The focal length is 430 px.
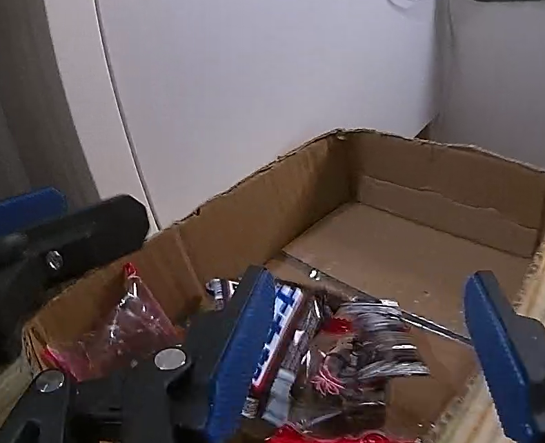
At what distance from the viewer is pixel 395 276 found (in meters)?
0.25

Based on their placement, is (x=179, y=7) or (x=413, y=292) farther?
(x=179, y=7)

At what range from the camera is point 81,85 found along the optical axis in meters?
0.25

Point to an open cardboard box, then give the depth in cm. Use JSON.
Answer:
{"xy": [454, 181], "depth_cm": 25.5}

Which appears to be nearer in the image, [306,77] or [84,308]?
[84,308]

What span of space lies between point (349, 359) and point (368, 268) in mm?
98

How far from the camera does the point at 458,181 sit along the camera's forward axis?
25.2 centimetres

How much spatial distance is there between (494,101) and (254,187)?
1.979ft

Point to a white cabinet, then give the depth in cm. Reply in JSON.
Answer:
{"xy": [261, 9], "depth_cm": 35.6}

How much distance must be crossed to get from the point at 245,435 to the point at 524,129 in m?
0.72

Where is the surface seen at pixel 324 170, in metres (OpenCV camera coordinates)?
(0.037, -0.036, 0.302)

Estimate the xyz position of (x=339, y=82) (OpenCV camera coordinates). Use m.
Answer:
(0.077, -0.165, 0.483)

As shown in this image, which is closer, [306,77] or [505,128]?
[306,77]

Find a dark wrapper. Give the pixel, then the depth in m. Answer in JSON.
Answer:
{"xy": [364, 354], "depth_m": 0.169}

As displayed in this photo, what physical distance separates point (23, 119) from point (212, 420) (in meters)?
0.36

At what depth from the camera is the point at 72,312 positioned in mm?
198

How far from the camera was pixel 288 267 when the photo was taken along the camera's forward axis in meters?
0.28

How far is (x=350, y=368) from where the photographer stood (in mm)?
168

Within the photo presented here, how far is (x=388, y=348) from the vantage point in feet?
0.54

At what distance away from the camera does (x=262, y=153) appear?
0.42m
